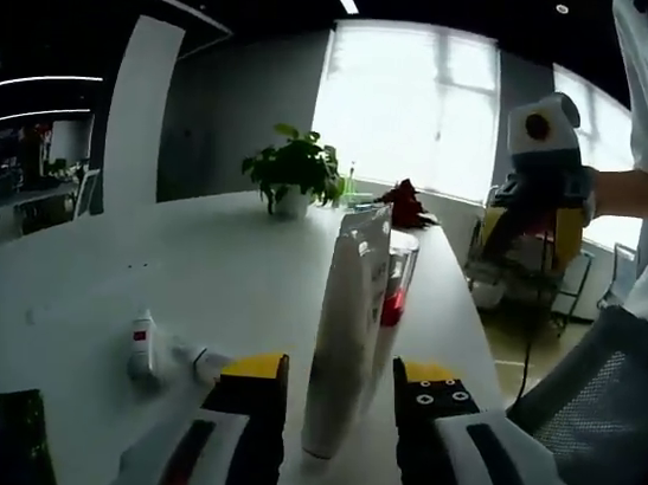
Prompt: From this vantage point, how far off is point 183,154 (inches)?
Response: about 114.1 inches

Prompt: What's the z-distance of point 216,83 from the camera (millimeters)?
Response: about 2556 millimeters

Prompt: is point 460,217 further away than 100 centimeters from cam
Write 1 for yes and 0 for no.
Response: 1

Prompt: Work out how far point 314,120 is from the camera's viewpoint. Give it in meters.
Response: about 2.345 meters

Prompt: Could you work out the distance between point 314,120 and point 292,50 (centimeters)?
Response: about 96.5 centimeters

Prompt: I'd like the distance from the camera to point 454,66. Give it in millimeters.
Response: about 1771 millimeters

